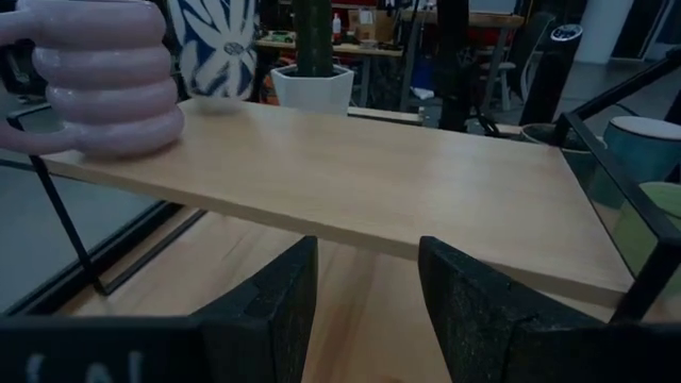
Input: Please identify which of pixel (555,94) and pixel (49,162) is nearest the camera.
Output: pixel (49,162)
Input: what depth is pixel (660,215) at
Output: 6.2 inches
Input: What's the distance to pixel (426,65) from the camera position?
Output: 106.1 inches
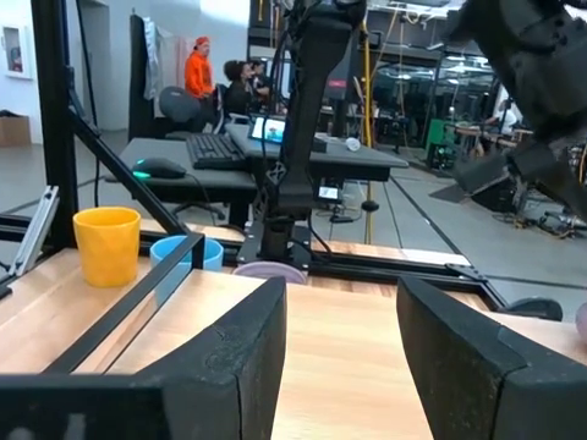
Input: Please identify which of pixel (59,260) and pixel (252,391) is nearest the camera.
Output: pixel (252,391)
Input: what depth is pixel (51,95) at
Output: 24.5 inches
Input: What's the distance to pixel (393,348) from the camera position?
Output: 10.9 inches
